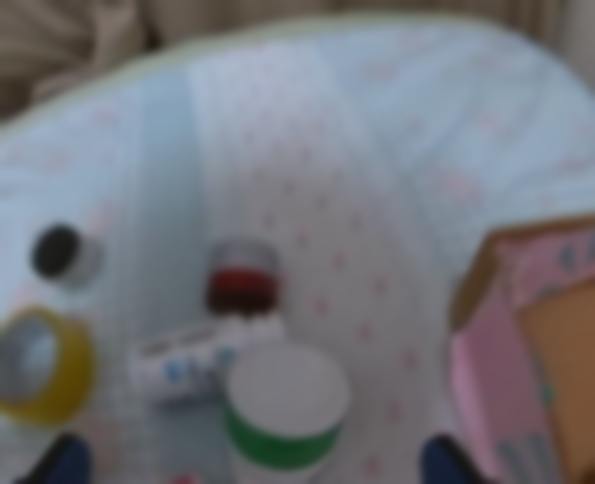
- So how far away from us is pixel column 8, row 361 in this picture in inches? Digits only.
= 10.3
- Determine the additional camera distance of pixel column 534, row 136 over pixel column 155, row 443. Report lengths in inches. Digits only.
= 5.7
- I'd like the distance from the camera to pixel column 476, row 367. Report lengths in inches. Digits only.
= 7.7
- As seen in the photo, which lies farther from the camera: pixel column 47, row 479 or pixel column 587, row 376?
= pixel column 587, row 376
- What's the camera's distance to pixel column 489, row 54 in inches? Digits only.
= 18.9
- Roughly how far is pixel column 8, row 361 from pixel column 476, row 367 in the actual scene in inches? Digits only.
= 14.3
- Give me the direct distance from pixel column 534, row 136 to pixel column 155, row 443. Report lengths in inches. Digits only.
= 18.8
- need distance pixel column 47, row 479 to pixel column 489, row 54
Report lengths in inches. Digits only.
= 25.0
